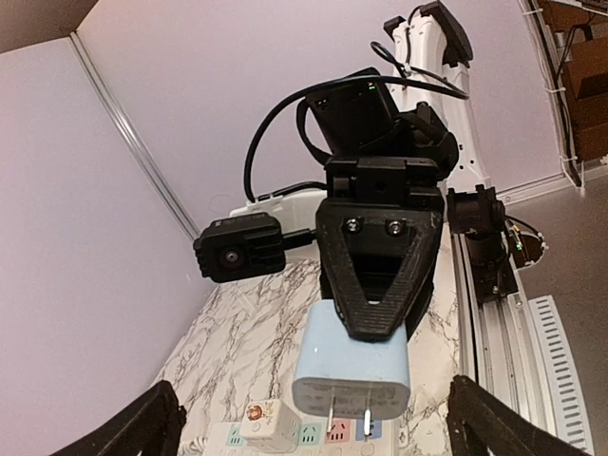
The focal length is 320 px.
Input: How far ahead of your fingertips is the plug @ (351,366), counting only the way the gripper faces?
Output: 0.012 m
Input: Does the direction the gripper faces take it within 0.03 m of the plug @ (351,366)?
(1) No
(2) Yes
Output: 2
